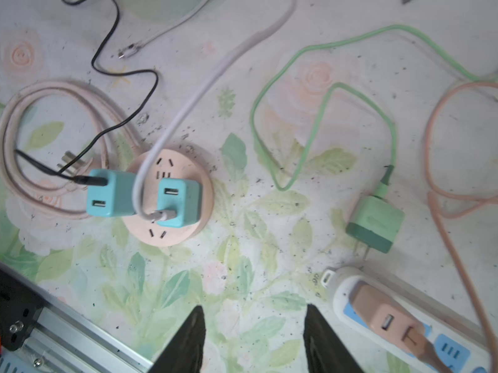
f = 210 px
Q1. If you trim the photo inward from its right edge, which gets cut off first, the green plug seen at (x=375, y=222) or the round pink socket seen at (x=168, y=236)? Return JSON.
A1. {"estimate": "the green plug"}

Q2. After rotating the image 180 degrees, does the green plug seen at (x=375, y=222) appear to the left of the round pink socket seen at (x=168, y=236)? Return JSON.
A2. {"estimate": "yes"}

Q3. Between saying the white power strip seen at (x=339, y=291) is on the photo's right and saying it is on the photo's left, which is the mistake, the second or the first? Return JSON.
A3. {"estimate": "the second"}

